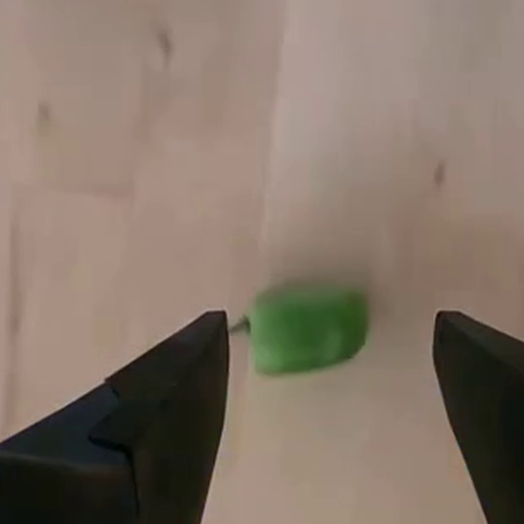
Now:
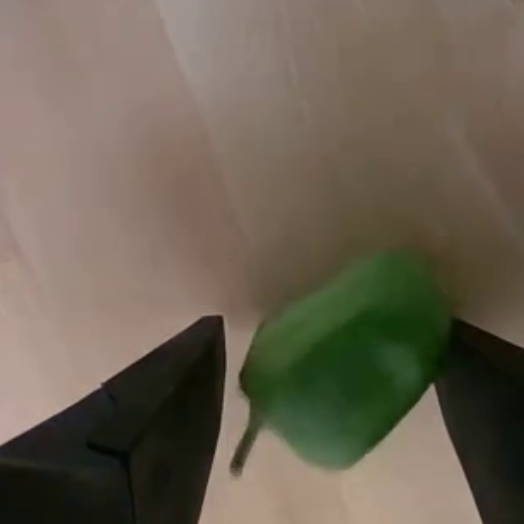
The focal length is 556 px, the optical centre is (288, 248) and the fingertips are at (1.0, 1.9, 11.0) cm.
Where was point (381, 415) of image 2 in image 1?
[308, 358]
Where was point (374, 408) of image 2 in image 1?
[308, 353]
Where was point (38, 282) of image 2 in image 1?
[131, 218]
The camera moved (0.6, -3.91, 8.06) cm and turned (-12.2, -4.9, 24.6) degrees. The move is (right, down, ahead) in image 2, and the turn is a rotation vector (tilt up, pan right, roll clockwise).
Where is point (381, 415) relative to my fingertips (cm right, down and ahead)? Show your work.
Match in image 1: (308, 358)
Lens distortion: small
Corrected for the turn = (308, 358) rotated by (12.2, 4.9, -24.6) degrees = (373, 214)
Shift in y = 214 - 415 = -201 px
Pixels from centre = 214 - 248 = -34 px
Depth = (focal length * move down - pixels from centre * move ahead) / shift = (556 * (-3.91) - (-34) * 8.06) / (-201) = (-2173.96 - (-274.04)) / (-201) = -1899.92 / (-201) = 9.5 cm
Right of the camera = (x - centre x) * depth / focal length = (381 - 288) * 9.5 / 556 = 1.6 cm
Down from the camera = (y - centre y) * depth / focal length = (415 - 248) * 9.5 / 556 = 2.9 cm
From the fingertips = (right, down, depth) - fingertips = (1.6, 2.9, 9.5) - (1.0, 1.9, 11.0) = (0.6, 1.0, -1.5) cm
Is that point where the fingertips would close? yes
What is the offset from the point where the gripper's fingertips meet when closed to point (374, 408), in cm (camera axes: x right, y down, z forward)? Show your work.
Match in image 1: (308, 353)
Lens distortion: small
Corrected for the turn = (308, 353) rotated by (12.2, 4.9, -24.6) degrees = (371, 210)
Shift in y = 210 - 408 = -198 px
Pixels from centre = 210 - 248 = -38 px
Depth = (focal length * move down - pixels from centre * move ahead) / shift = (556 * (-3.91) - (-38) * 8.06) / (-198) = (-2173.96 - (-306.28)) / (-198) = -1867.68 / (-198) = 9.4 cm
Right of the camera = (x - centre x) * depth / focal length = (374 - 288) * 9.4 / 556 = 1.5 cm
Down from the camera = (y - centre y) * depth / focal length = (408 - 248) * 9.4 / 556 = 2.7 cm
From the fingertips = (right, down, depth) - fingertips = (1.5, 2.7, 9.4) - (1.0, 1.9, 11.0) = (0.5, 0.8, -1.6) cm
Is that point where the fingertips would close? yes
